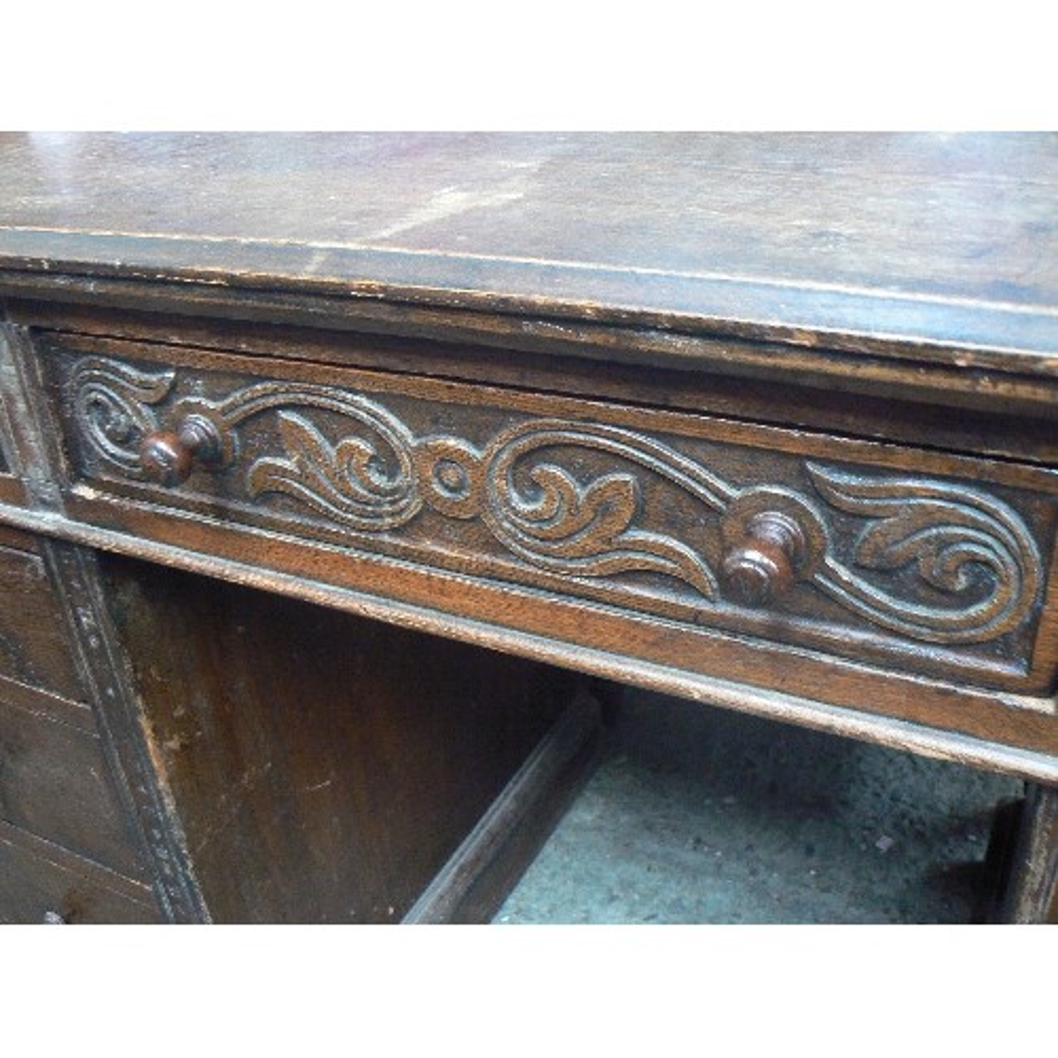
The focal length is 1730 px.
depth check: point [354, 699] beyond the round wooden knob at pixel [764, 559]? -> Yes.
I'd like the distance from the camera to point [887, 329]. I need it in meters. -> 0.698
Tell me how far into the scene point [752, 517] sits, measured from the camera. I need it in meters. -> 0.762
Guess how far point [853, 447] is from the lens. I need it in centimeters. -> 73.6
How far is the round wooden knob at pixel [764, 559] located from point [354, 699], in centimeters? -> 42.3
